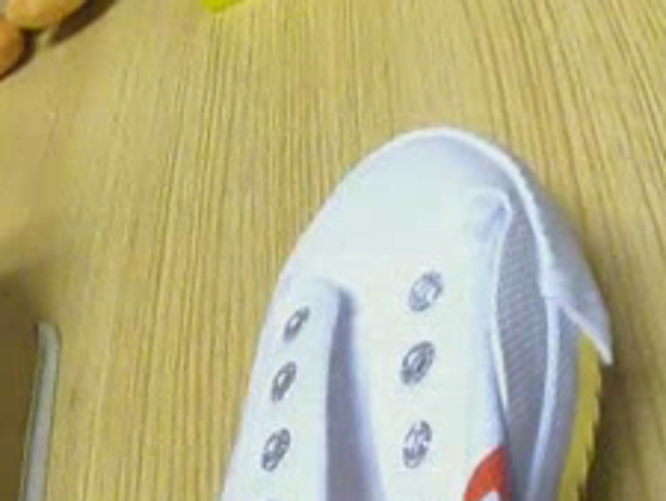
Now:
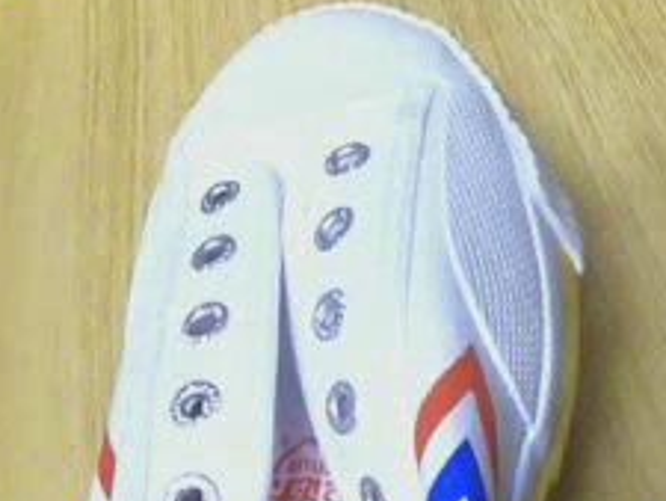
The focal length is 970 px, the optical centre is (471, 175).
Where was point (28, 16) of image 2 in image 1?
out of view
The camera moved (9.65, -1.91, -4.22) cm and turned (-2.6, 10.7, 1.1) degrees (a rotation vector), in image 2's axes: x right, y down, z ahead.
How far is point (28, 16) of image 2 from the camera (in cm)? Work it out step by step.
Match in image 1: out of view, so can't triangulate
Estimated depth: about 42.8 cm
